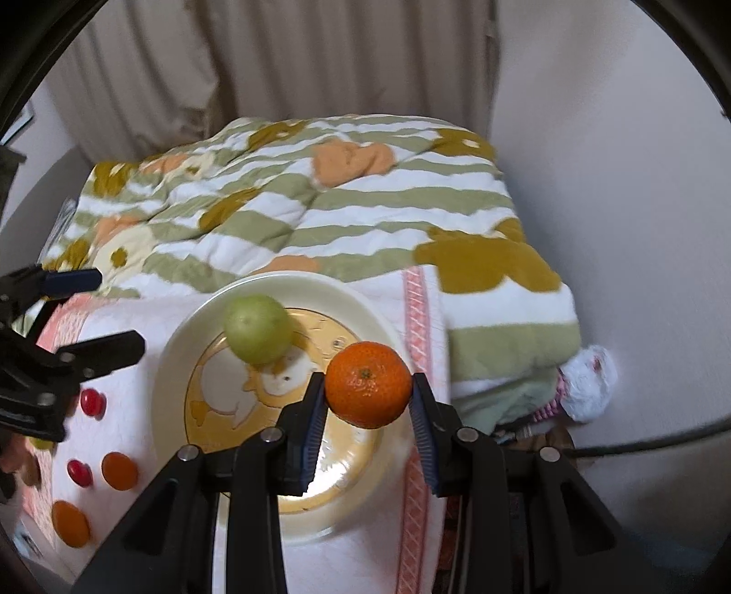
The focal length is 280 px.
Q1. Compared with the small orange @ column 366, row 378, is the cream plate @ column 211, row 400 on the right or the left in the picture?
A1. left

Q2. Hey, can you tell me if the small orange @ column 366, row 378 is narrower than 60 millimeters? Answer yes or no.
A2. Yes

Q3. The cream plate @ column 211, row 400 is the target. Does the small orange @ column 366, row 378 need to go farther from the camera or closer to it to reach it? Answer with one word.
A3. farther

